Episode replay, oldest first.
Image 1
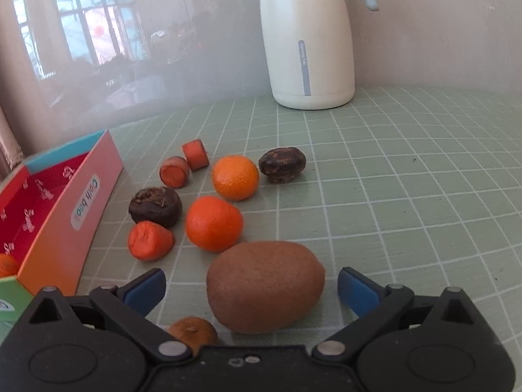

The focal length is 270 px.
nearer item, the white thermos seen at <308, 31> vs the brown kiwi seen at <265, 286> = brown kiwi
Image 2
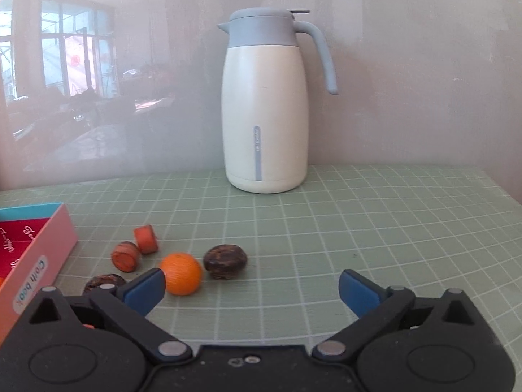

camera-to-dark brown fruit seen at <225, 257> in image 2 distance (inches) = 9.3
